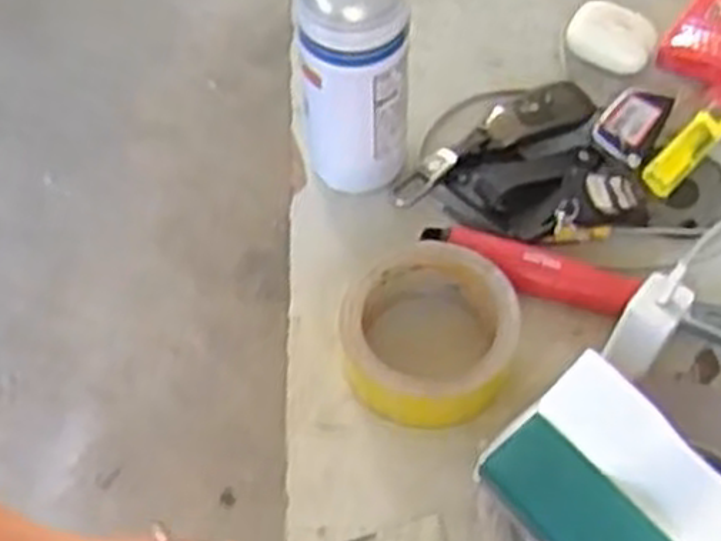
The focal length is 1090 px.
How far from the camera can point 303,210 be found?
726mm

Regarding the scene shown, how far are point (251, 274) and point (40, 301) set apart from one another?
302 millimetres

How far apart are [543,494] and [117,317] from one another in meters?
1.07

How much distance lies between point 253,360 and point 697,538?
982mm

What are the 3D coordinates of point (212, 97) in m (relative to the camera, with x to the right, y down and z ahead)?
(-0.227, -0.261, 1.697)

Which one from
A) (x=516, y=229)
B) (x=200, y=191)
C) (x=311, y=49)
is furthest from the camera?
(x=200, y=191)

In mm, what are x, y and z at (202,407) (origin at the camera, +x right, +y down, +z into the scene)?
(-211, 183, 1441)

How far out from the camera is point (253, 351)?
1477 millimetres

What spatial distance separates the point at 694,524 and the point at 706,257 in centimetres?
20.1

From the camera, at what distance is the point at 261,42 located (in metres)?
1.70

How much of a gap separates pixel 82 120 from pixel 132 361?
43.5 centimetres

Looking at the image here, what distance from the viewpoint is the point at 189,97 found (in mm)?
1709

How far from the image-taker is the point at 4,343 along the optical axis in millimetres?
1477

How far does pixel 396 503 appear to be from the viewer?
626 mm

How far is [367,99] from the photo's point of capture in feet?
2.11

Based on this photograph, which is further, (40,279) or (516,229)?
(40,279)

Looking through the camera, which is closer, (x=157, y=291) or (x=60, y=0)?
(x=157, y=291)

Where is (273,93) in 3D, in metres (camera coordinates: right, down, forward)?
(-0.131, -0.264, 1.671)

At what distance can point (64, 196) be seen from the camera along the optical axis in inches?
61.90

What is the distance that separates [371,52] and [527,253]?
0.16m

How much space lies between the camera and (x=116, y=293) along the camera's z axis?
5.035 ft

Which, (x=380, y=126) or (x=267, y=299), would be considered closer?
(x=380, y=126)

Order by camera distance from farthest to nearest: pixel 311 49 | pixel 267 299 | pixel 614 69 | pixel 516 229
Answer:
pixel 267 299
pixel 614 69
pixel 516 229
pixel 311 49
